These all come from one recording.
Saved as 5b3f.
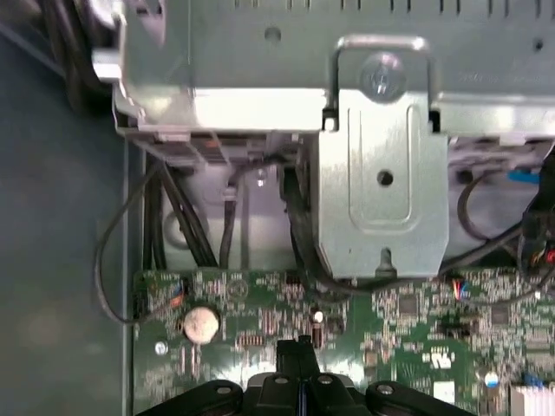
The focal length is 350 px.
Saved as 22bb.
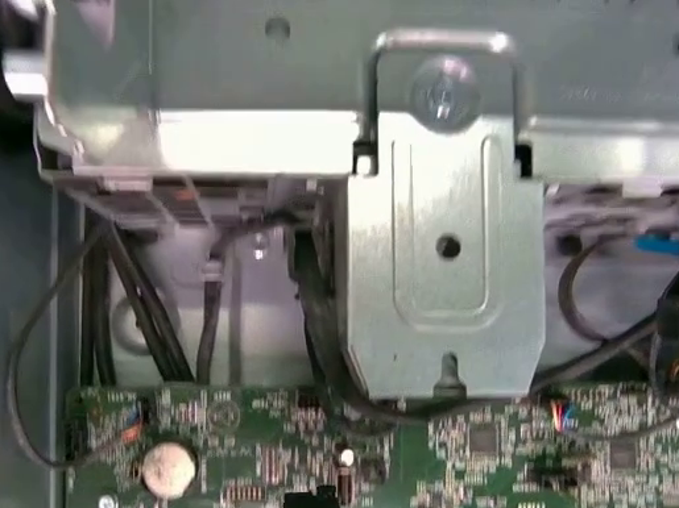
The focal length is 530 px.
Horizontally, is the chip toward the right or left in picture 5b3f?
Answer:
right
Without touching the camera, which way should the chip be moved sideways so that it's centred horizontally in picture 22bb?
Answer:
left
